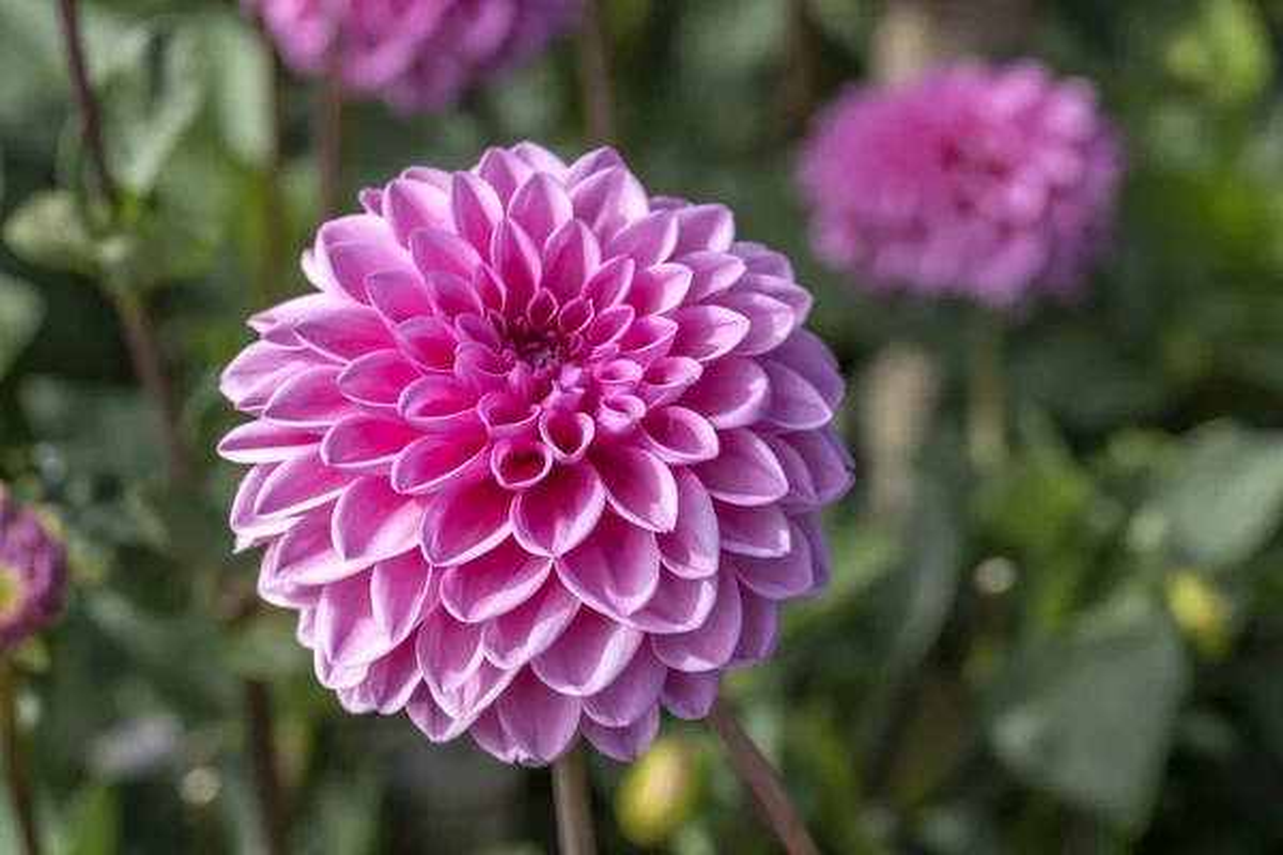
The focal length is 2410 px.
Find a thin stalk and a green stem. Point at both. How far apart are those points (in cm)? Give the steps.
Thin stalk: pixel (274, 187), depth ≈ 61.0 cm
Green stem: pixel (984, 390), depth ≈ 70.0 cm
Gap in the image plane ≈ 19.9 cm
Depth gap = 70.0 − 61.0 = 9.0 cm
Distance = √(gap in the image plane² + depth gap²) = √(19.9² + 9.0²) = 21.8 cm
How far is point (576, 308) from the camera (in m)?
0.422
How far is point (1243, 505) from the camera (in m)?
0.641
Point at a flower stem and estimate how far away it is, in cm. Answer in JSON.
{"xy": [330, 135], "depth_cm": 59.5}
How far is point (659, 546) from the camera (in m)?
0.408
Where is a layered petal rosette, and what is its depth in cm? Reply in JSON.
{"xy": [537, 452], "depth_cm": 41.5}
